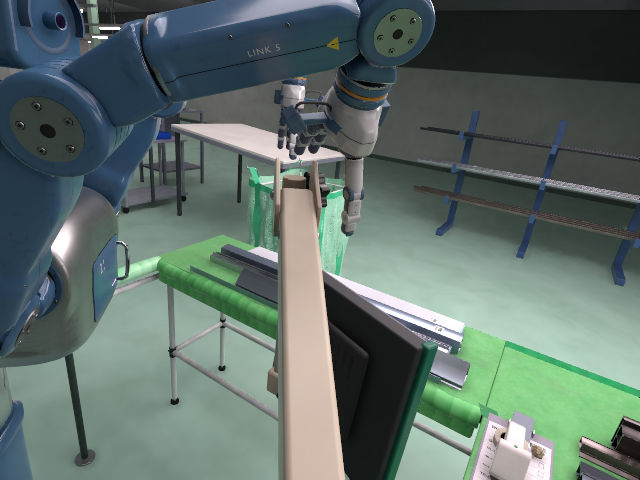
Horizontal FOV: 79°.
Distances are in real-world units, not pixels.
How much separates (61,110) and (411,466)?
6.693ft

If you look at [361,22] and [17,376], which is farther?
[17,376]

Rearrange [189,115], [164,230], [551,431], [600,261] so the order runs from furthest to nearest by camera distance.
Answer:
1. [189,115]
2. [600,261]
3. [164,230]
4. [551,431]

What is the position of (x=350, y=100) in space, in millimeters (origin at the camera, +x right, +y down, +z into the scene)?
(32, -144, 398)

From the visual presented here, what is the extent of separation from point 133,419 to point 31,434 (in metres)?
0.431

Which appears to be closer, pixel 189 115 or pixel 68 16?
pixel 68 16

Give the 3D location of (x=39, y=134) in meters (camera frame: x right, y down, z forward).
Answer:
(-0.248, -0.093, 0.340)

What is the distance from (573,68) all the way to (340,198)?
8.025 m

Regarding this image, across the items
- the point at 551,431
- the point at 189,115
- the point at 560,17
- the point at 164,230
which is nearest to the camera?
the point at 551,431

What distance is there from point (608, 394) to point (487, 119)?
9.235 m

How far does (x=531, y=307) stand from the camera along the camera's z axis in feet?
11.469

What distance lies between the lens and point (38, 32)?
1.810 ft

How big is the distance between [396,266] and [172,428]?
8.883ft

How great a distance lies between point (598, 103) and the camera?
801.8 cm

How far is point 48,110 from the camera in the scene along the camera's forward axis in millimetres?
330

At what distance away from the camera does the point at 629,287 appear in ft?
13.671

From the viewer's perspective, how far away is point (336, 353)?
2.090 feet

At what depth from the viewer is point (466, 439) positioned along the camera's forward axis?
79.87 inches

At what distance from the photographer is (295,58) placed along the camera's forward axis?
34.3 centimetres

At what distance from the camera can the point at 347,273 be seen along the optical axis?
375.5 cm

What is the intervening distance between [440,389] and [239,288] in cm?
81.2

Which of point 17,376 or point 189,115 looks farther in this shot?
point 189,115

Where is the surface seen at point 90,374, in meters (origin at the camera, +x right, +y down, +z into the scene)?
(-1.299, 0.761, 2.177)
